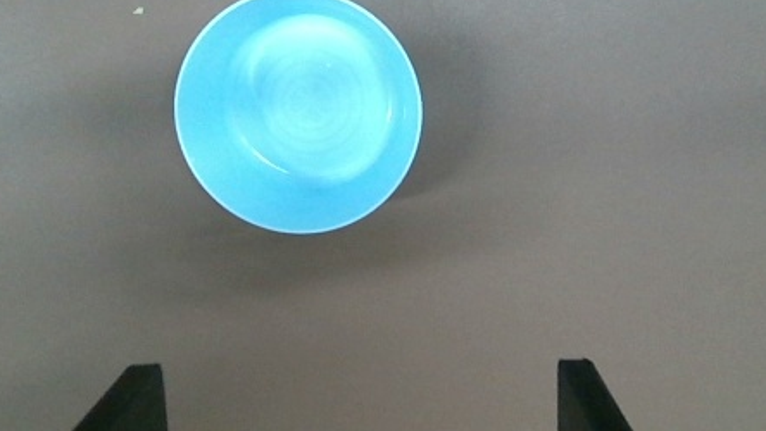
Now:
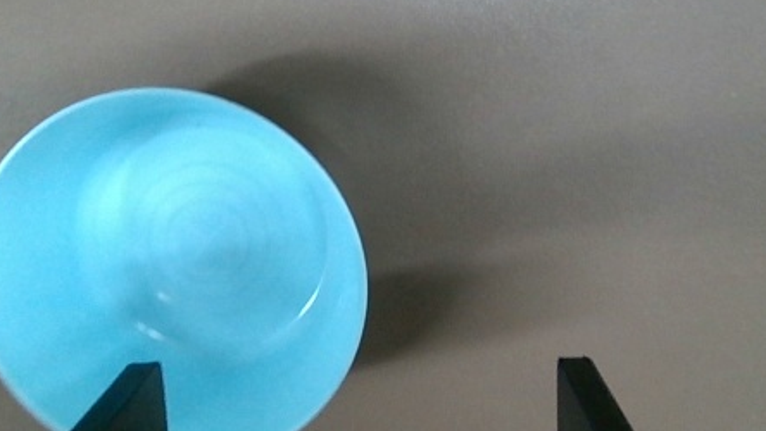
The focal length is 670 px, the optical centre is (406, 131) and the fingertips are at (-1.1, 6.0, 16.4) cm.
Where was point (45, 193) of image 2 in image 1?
[217, 56]
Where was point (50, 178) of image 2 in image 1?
[221, 46]
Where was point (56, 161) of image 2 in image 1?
[226, 37]
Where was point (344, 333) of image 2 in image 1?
[390, 176]
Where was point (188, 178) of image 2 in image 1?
[304, 58]
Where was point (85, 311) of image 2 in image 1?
[228, 139]
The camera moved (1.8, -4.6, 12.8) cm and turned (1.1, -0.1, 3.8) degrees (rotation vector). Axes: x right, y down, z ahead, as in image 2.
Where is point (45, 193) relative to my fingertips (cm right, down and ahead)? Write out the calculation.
Same point in image 1: (217, 56)
Lens distortion: small
Without the rotation = (217, 56) rotated by (-1.1, 0.1, -3.8) degrees = (214, 82)
Parallax in x = 214 − 45 = 169 px
Pixels from centre = 214 − 406 = -192 px
Depth = (focal length × move right − pixels from centre × move ahead) / parallax = (670 × 1.8 − (-192) × 12.8) / 169 = (1206 − (-2457.6)) / 169 = 3663.6 / 169 = 21.7 cm
Right of the camera = (x − centre x) × depth / focal length = (45 − 406) × 21.7 / 670 = -11.7 cm
Down from the camera = (y − centre y) × depth / focal length = (193 − 131) × 21.7 / 670 = 2.0 cm
Offset = (right, down, depth) − fingertips = (-11.7, 2.0, 21.7) − (-1.1, 6.0, 16.4) = (-10.6, -4.0, 5.3) cm
Between the fingers? no
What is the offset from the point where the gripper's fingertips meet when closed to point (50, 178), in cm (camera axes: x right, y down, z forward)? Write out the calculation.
Same point in image 1: (221, 46)
Lens distortion: small
Without the rotation = (221, 46) rotated by (-1.1, 0.1, -3.8) degrees = (218, 71)
Parallax in x = 218 − 50 = 168 px
Pixels from centre = 218 − 406 = -188 px
Depth = (focal length × move right − pixels from centre × move ahead) / parallax = (670 × 1.8 − (-188) × 12.8) / 168 = (1206 − (-2406.4)) / 168 = 3612.4 / 168 = 21.5 cm
Right of the camera = (x − centre x) × depth / focal length = (50 − 406) × 21.5 / 670 = -11.4 cm
Down from the camera = (y − centre y) × depth / focal length = (178 − 131) × 21.5 / 670 = 1.5 cm
Offset = (right, down, depth) − fingertips = (-11.4, 1.5, 21.5) − (-1.1, 6.0, 16.4) = (-10.3, -4.5, 5.1) cm
Between the fingers? no
